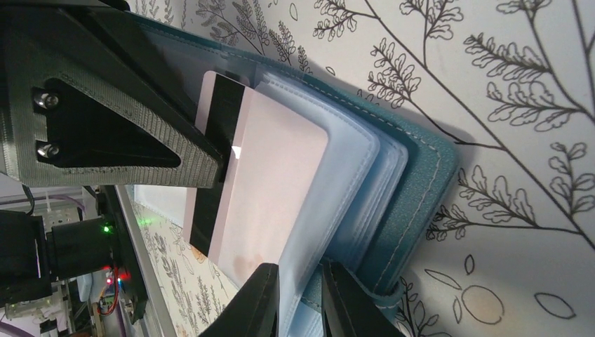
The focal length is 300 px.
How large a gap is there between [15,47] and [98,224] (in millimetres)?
321

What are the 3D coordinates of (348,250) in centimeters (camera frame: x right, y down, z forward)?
(1.5, 2.3, 8.9)

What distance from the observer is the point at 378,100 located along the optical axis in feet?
0.282

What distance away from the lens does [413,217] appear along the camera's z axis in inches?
3.05

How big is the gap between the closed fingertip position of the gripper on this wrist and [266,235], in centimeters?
2.2

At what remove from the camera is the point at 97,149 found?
0.125 metres

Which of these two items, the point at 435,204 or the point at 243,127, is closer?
the point at 435,204

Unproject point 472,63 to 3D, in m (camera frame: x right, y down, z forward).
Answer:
(0.039, -0.024, 0.067)

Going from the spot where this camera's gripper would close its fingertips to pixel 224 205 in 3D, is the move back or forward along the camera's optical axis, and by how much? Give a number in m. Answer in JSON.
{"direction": "forward", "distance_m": 0.030}

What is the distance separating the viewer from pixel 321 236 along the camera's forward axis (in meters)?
0.091

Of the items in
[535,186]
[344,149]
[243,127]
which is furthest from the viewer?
[243,127]

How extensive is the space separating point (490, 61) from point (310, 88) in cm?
5.0

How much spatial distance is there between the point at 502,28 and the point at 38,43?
0.125 m

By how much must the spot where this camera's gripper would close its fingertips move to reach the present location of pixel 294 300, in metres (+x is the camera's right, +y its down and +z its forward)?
(-0.003, 0.010, 0.008)

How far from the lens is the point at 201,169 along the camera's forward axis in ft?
0.383

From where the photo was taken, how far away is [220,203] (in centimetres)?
12.7

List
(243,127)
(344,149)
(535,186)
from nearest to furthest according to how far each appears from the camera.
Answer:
(535,186), (344,149), (243,127)

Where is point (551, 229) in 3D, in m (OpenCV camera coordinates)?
(0.050, 0.012, 0.059)

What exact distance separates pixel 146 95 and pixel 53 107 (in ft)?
0.108

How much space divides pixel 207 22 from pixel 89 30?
0.203 feet

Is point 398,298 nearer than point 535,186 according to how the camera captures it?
No

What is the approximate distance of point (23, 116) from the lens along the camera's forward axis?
10.3 centimetres

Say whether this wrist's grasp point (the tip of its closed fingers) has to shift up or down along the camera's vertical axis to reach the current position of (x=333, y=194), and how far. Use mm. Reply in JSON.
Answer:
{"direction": "up", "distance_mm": 27}

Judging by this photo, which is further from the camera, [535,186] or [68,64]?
[68,64]

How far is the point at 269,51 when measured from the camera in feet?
0.398

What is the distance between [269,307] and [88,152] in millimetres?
104

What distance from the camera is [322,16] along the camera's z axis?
9.8cm
